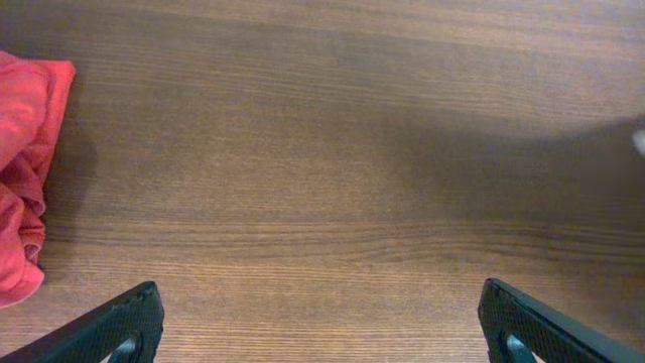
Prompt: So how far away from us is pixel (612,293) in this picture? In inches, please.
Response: The camera sees pixel (612,293) at a depth of 12 in.

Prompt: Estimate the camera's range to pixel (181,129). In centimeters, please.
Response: Relative to the camera, pixel (181,129) sits at a depth of 32 cm.

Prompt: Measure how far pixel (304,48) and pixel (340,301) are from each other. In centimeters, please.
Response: The vector from pixel (304,48) to pixel (340,301) has a length of 28 cm.

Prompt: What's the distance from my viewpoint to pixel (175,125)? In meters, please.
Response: The z-distance from the camera to pixel (175,125) is 0.32 m.

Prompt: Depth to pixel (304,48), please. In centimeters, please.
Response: The depth of pixel (304,48) is 38 cm.

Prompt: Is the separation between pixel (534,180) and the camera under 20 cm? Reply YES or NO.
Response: NO

